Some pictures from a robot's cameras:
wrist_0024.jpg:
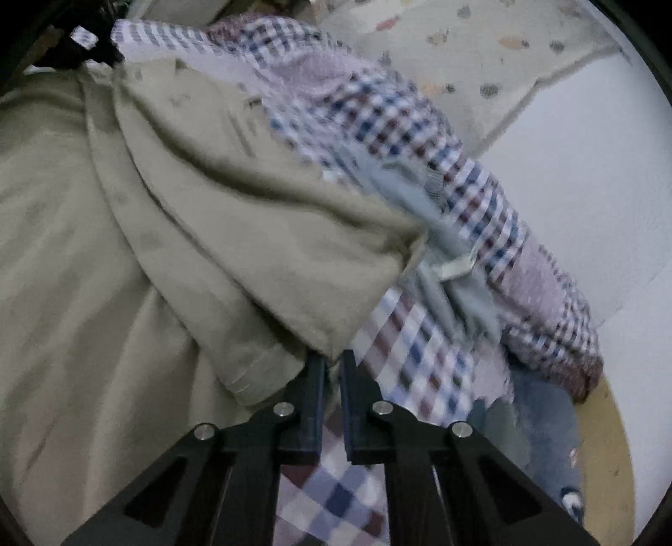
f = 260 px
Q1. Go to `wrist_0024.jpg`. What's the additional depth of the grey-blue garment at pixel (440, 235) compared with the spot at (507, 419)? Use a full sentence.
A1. The camera's distance to the grey-blue garment at pixel (440, 235) is greater than its distance to the spot at (507, 419) by 0.157 metres.

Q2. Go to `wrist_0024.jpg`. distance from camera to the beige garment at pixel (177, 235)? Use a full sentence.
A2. As far as I can tell, the beige garment at pixel (177, 235) is 0.129 metres from the camera.

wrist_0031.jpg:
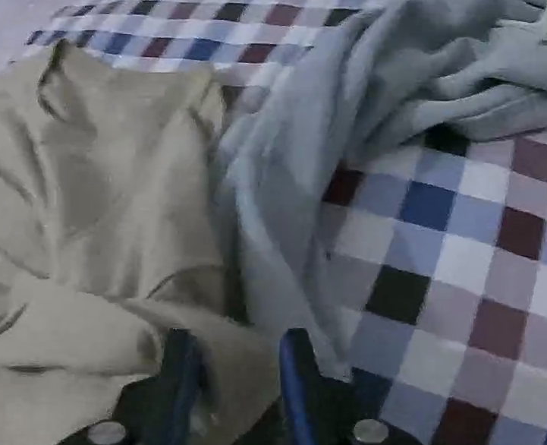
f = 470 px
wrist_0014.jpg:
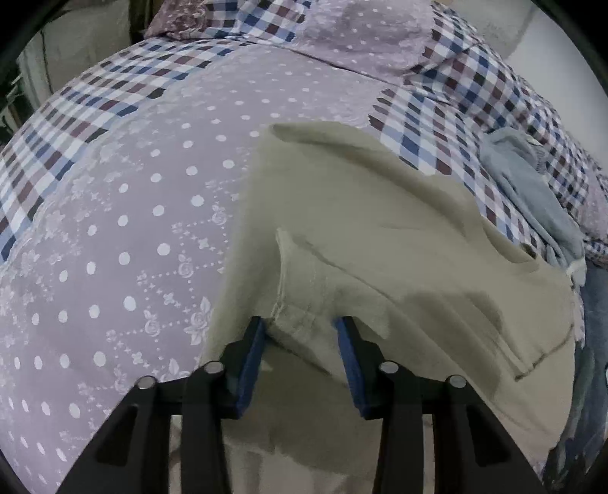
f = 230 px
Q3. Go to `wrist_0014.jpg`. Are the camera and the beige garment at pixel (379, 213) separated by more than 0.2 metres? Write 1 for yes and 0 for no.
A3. 0

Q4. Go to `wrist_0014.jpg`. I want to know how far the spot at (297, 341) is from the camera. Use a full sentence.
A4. As far as I can tell, the spot at (297, 341) is 0.122 metres from the camera.

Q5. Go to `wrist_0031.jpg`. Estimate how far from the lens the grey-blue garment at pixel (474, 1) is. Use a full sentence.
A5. The distance from the camera to the grey-blue garment at pixel (474, 1) is 0.249 metres.

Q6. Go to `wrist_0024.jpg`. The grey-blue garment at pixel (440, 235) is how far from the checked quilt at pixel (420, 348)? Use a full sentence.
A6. Taking depth into account, the checked quilt at pixel (420, 348) and the grey-blue garment at pixel (440, 235) are 0.202 metres apart.

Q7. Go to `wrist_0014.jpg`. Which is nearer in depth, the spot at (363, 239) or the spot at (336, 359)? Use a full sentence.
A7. In the comparison between the spot at (363, 239) and the spot at (336, 359), the closer to the camera is the spot at (336, 359).

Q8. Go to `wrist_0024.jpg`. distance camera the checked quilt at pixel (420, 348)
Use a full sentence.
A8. Looking through the camera, the checked quilt at pixel (420, 348) is about 0.308 metres away.

